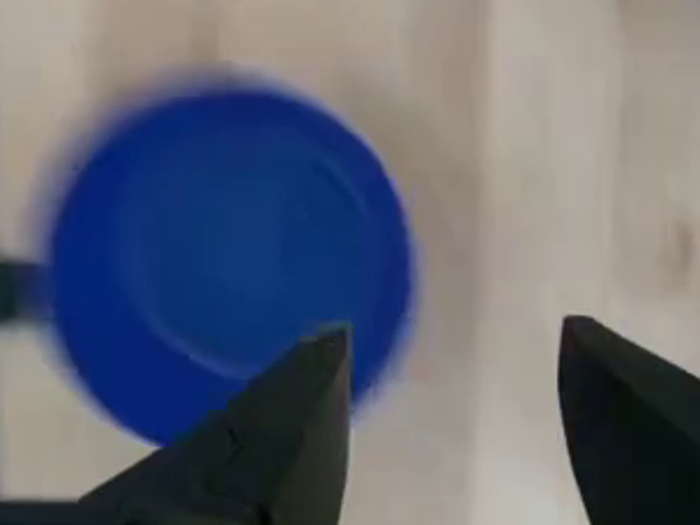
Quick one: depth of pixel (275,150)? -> The camera is 24.3 centimeters from pixel (275,150).
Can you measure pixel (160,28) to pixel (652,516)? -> That's roughly 23.7 centimeters.
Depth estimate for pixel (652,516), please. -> 7.6 centimeters from the camera.
